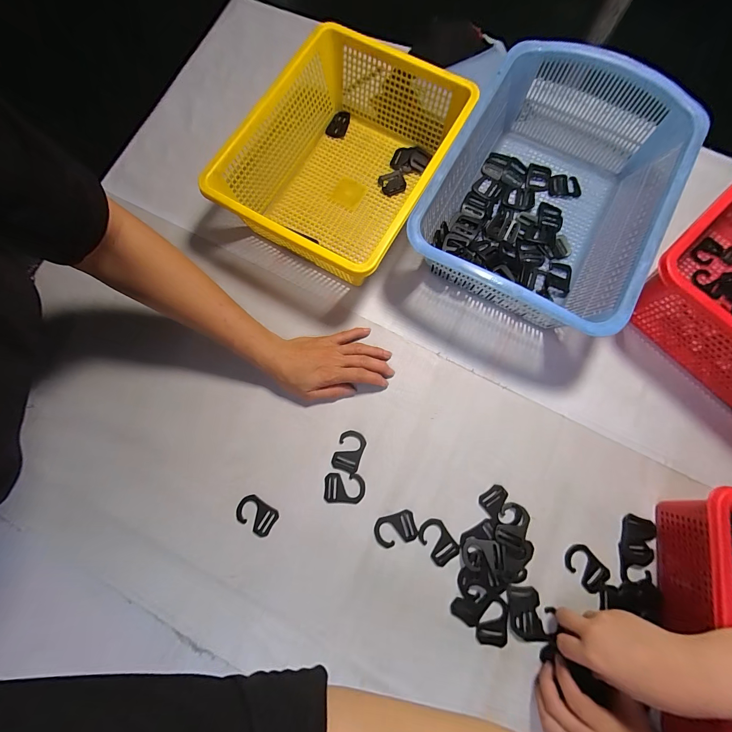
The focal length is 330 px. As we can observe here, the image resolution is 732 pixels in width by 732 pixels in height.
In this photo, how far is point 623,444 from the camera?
0.412 metres

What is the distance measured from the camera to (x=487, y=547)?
38.6 centimetres

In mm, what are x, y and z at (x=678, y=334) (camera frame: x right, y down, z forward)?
(383, -39, 399)

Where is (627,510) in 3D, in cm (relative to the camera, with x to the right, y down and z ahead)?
(31.5, 17.4, 39.2)

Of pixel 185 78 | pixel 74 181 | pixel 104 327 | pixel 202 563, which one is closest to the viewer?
pixel 74 181

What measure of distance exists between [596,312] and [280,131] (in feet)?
1.554

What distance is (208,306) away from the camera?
35.9cm

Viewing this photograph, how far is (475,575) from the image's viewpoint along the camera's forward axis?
378 millimetres

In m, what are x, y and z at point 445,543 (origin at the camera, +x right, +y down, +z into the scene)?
(0.096, 0.213, 0.392)

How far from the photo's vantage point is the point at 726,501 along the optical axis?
30.7 cm

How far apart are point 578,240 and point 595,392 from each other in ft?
0.726

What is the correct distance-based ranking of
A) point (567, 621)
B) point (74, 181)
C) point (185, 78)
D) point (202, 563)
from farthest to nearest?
point (185, 78) > point (202, 563) > point (567, 621) > point (74, 181)

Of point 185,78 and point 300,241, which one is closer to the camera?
point 300,241

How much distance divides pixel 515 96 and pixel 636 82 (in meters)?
0.144

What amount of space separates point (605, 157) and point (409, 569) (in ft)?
2.107

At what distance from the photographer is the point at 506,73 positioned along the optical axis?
1.389ft

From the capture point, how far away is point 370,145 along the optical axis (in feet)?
1.681

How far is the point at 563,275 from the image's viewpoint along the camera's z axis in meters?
0.460

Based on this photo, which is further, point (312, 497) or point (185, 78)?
point (185, 78)

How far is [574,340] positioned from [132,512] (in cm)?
61.6

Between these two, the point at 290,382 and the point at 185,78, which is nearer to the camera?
the point at 290,382

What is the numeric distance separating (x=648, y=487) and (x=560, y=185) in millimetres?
432

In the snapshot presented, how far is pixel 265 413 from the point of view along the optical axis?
43.1 centimetres
